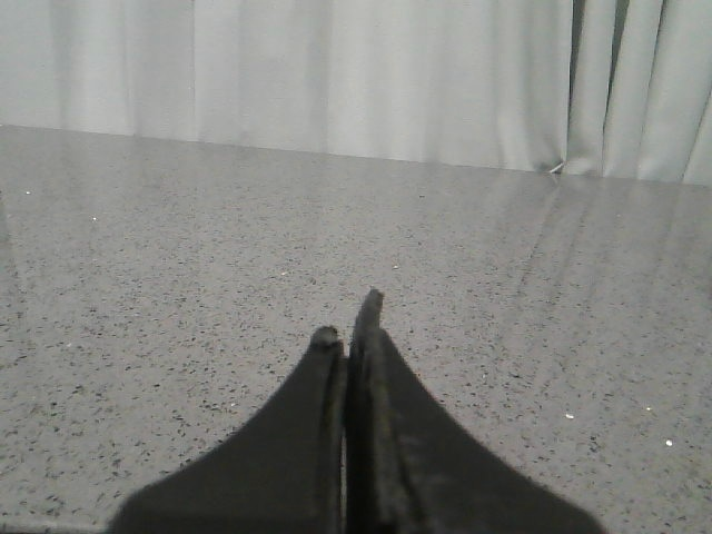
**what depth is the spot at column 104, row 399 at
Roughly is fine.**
25 centimeters

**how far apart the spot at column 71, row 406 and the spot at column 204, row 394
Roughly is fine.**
6 centimeters

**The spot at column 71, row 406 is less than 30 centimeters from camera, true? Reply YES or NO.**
YES

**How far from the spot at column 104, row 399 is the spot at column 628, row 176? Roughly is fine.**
77 centimeters

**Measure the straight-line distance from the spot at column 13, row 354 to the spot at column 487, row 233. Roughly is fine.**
39 centimeters

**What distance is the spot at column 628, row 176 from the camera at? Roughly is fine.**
80 centimeters

